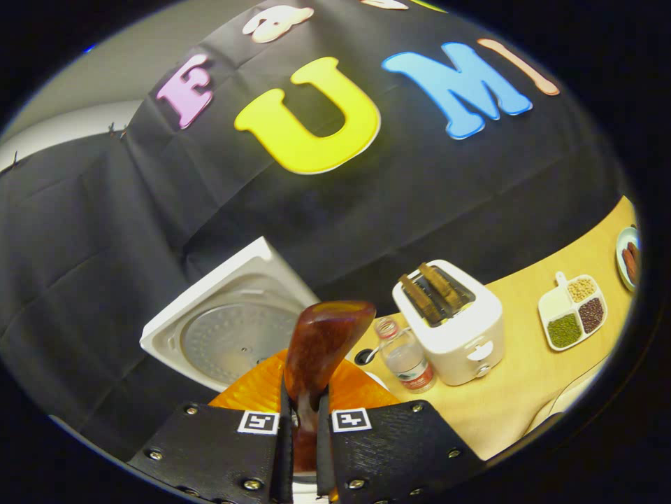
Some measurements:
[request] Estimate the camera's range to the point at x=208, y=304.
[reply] 18.0 centimeters
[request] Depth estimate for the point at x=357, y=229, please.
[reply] 53.0 centimeters
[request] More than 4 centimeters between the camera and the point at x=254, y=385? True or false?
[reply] true
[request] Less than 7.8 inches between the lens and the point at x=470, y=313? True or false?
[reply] false
